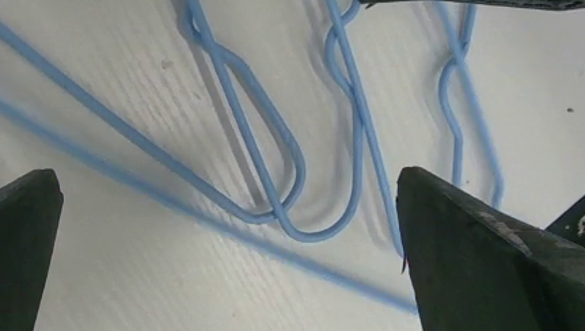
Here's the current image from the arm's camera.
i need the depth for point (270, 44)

About 21.2 centimeters from the camera.

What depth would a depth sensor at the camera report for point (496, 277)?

About 10.0 centimeters from the camera.

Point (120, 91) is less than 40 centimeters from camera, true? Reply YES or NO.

YES.

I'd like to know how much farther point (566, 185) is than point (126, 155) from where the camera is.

I'd say 9.6 centimeters.

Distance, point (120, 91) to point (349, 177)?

Roughly 9.5 centimeters.

